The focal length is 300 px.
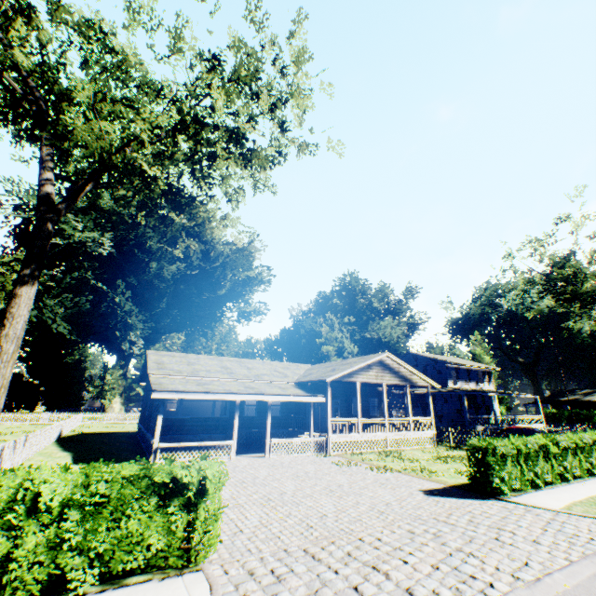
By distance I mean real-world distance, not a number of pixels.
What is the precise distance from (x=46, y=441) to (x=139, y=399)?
58.1m

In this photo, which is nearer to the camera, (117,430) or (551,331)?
(117,430)

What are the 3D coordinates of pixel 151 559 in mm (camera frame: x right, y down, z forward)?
(-2647, 4715, 5379)

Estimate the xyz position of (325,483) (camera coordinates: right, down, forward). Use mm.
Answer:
(1088, 7355, 11797)

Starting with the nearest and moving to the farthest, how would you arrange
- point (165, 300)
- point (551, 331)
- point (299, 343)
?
1. point (165, 300)
2. point (299, 343)
3. point (551, 331)

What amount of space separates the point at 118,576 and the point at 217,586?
76.0 inches

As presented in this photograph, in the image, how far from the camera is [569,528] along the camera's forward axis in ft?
25.6

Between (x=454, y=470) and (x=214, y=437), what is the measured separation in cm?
1380

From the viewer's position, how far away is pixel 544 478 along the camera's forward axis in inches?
496

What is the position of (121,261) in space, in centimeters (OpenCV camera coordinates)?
(-2356, -491, 3978)

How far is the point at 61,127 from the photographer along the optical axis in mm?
10500

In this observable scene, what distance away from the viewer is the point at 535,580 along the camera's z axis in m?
5.43

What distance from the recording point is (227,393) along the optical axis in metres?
16.4

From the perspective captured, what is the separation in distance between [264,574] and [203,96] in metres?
16.9

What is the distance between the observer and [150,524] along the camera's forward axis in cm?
537

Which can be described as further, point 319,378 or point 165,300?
point 165,300

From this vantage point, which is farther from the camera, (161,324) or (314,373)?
(161,324)

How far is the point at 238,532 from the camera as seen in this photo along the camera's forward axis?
7277 mm

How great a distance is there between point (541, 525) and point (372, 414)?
2199 centimetres

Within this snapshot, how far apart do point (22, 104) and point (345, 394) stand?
24877 mm

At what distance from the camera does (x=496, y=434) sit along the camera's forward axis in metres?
23.2

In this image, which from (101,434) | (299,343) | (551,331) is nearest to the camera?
(101,434)

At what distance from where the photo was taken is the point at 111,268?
4088 cm
